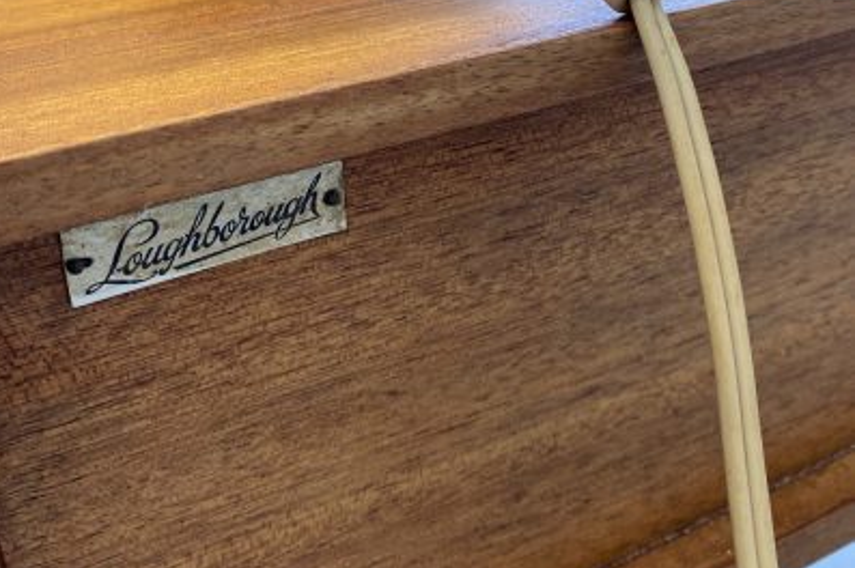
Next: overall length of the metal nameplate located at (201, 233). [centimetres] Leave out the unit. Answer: 5.5
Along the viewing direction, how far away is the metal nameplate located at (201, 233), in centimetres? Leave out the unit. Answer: 35.5
